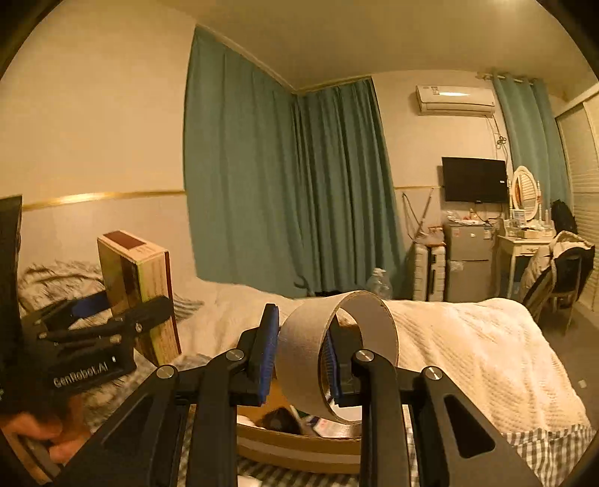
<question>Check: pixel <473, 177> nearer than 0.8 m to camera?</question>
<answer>no</answer>
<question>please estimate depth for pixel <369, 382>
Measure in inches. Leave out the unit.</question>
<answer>2.7</answer>
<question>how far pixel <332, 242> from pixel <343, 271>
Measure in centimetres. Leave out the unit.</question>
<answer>30.1</answer>
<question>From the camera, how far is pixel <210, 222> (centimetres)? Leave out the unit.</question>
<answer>120.1</answer>
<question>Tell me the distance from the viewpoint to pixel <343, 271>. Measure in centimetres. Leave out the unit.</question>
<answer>219.8</answer>
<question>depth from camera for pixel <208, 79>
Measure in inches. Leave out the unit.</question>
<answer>41.9</answer>
